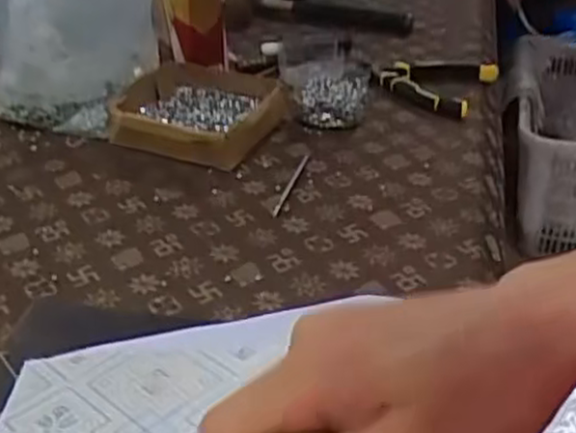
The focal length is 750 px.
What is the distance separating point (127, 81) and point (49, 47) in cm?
8.3

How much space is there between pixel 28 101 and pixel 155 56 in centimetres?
15.0

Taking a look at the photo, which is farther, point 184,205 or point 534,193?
point 534,193

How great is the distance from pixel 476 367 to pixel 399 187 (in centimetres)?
41.3

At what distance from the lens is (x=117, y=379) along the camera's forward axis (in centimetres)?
44.3

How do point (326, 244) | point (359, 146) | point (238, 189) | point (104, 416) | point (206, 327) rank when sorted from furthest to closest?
1. point (359, 146)
2. point (238, 189)
3. point (326, 244)
4. point (206, 327)
5. point (104, 416)

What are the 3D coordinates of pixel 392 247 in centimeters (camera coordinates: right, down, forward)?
(8.0, 2.4, 56.7)

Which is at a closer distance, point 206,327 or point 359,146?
point 206,327

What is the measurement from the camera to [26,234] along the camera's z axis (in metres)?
0.58

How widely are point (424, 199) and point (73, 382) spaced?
31.5 cm

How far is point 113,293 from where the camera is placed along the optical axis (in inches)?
20.89

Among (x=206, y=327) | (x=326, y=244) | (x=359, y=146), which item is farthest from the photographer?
(x=359, y=146)

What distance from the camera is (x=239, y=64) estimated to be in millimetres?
835

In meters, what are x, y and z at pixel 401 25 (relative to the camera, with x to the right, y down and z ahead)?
(0.144, -0.241, 0.938)

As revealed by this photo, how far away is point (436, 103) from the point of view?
0.75 metres

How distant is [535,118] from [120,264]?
1697mm

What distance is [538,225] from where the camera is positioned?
1.72 meters

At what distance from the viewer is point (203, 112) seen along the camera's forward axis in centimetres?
71.7

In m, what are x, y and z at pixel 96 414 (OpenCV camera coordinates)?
(-0.106, 0.110, 0.423)

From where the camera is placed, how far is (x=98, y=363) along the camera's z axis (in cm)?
45.5

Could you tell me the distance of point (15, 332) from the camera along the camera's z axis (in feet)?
1.60

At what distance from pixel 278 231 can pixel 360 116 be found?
0.20 meters
